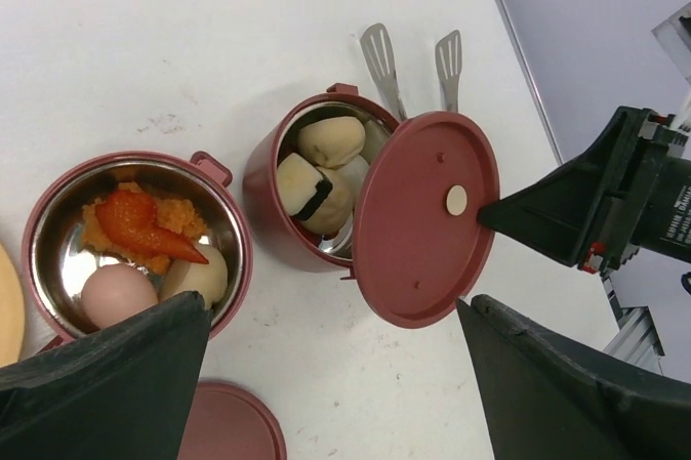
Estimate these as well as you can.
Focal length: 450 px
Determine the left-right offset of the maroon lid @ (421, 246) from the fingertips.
Roughly 2.0 in right.
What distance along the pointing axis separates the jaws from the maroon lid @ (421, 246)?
About 4.5 in, forward only.
